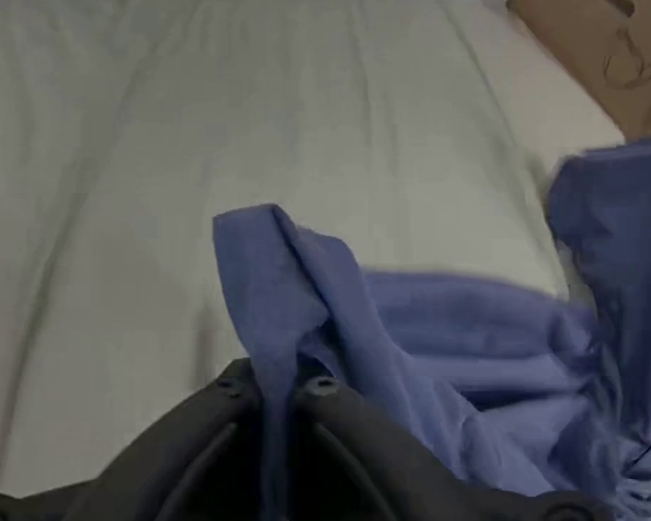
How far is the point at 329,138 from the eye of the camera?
1.389ft

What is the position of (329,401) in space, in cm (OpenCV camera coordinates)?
(0.1, 3.1, 8.7)

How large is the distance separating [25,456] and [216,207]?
0.250 metres

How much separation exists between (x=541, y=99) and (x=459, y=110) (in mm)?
235

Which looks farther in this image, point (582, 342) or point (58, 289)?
point (582, 342)

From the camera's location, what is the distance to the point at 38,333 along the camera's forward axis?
0.245 metres

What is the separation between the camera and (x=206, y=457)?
7.1 centimetres

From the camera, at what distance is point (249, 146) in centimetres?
38.9

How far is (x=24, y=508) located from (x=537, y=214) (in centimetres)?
50.4

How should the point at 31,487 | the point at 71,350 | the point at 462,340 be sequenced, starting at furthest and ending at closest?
the point at 462,340
the point at 71,350
the point at 31,487

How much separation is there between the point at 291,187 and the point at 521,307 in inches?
9.22

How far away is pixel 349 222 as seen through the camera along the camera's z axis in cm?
36.8

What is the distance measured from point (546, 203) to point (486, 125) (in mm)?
142

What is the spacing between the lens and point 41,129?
335 mm

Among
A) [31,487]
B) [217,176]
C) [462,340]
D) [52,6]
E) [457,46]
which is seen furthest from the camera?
[457,46]

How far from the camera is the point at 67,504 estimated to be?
0.054m

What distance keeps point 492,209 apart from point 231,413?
407 millimetres

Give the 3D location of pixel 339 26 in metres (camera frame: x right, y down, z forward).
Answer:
(0.030, -0.371, 0.578)

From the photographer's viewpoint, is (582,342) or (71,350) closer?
(71,350)

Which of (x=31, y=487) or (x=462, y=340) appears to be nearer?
(x=31, y=487)

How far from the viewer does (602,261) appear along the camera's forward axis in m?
0.375

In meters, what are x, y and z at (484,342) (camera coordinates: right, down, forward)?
(0.129, 0.069, 0.316)

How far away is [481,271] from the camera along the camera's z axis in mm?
376
